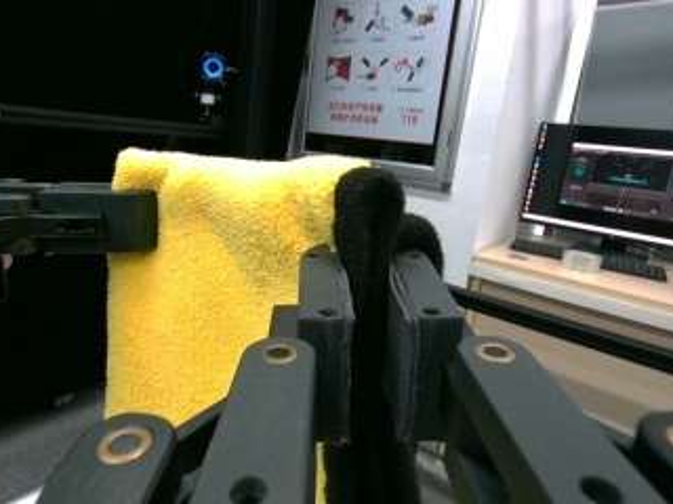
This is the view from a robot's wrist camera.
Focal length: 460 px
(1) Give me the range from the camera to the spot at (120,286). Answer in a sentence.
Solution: The estimated depth of the spot at (120,286) from the camera is 0.19 metres.
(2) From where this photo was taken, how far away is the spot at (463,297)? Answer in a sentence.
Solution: The spot at (463,297) is at a depth of 1.09 metres.
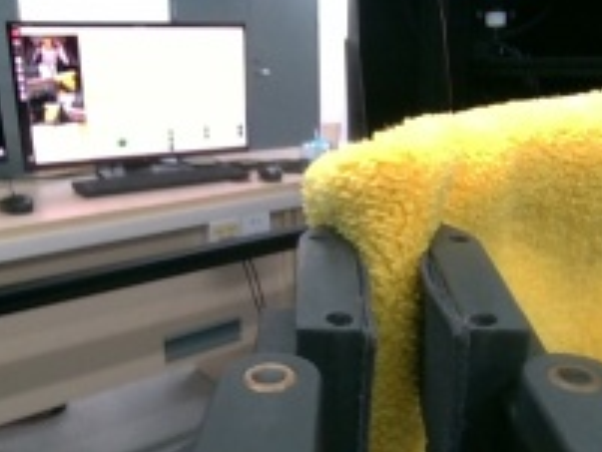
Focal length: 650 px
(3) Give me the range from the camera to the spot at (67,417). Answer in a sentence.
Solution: The estimated depth of the spot at (67,417) from the camera is 1.99 metres.
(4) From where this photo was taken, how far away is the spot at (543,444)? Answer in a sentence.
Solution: The spot at (543,444) is at a depth of 0.06 metres.
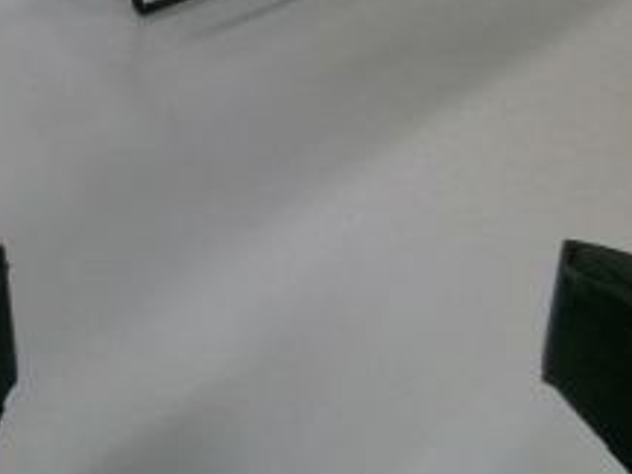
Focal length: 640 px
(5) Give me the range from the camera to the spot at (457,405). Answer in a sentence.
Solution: The estimated depth of the spot at (457,405) from the camera is 0.17 metres.
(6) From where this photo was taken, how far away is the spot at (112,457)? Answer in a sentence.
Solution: The spot at (112,457) is at a depth of 0.14 metres.
